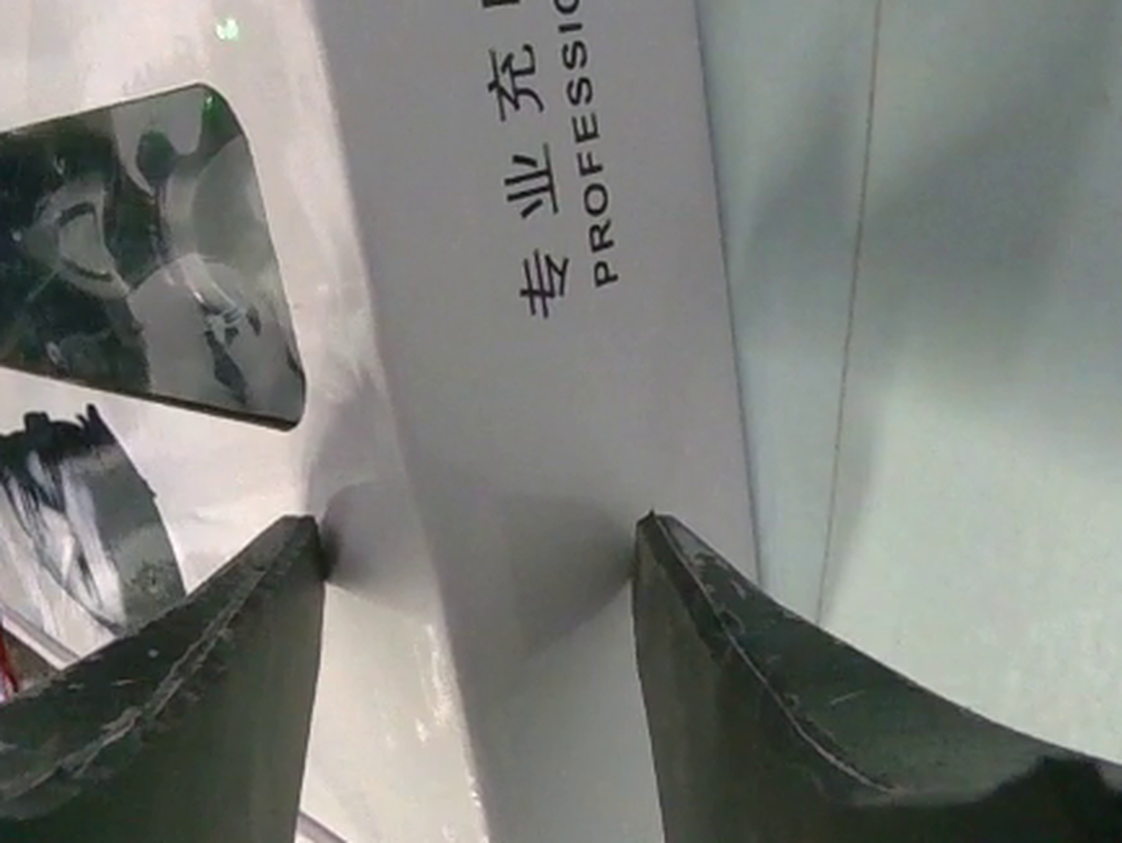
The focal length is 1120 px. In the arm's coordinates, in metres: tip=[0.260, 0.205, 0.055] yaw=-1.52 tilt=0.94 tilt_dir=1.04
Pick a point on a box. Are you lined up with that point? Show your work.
Box: at (257, 34)
Spot straight below the gripper: (478, 536)
Offset right in the picture ≈ -0.013 m
Offset up in the picture ≈ 0.064 m
Picture right, in the arm's axes = (cos(yaw), sin(yaw)) = (cos(-1.52), sin(-1.52)) = (0.051, -0.999)
Picture up, in the arm's axes = (-sin(yaw), cos(yaw)) = (0.999, 0.051)
Move = offset right × picture right + offset up × picture up = -0.013 × (0.051, -0.999) + 0.064 × (0.999, 0.051) = (0.063, 0.016) m
Target = tip + move = (0.260, 0.205) + (0.063, 0.016) = (0.323, 0.221) m
Length of the move = √(0.063² + 0.016²) = 0.065 m
Lined up (within 0.02 m)? 0.065 ≥ 0.02, so no
